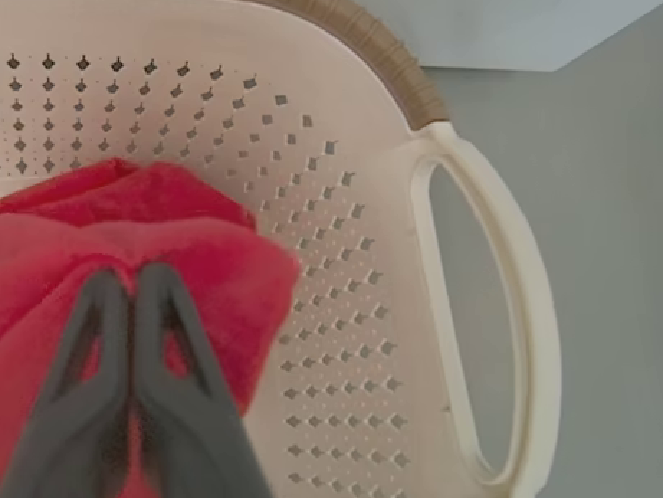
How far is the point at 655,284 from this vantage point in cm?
40.7

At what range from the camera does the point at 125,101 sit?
9.29 inches

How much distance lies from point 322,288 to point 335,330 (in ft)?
0.05

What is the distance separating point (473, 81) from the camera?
1.283 ft

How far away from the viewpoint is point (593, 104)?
416 millimetres

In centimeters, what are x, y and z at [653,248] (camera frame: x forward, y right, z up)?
(41.1, 16.1, 0.2)

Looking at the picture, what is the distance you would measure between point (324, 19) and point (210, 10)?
33 millimetres

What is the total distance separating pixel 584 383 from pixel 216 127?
0.751 feet

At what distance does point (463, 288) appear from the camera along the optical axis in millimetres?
367

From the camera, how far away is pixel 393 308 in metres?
0.23

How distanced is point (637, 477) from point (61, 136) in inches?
12.13

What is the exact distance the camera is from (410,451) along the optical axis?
23.0 cm

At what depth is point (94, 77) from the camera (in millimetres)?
221

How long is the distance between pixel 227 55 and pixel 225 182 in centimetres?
6.7

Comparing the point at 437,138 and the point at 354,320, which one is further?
the point at 354,320

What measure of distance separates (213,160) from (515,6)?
13.7 cm

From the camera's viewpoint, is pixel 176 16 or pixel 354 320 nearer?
pixel 176 16

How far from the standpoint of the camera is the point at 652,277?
40.7 centimetres

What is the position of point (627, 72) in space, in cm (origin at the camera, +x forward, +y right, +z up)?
(42.8, 16.1, 9.9)

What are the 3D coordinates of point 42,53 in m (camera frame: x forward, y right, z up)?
(0.204, -0.089, 0.061)
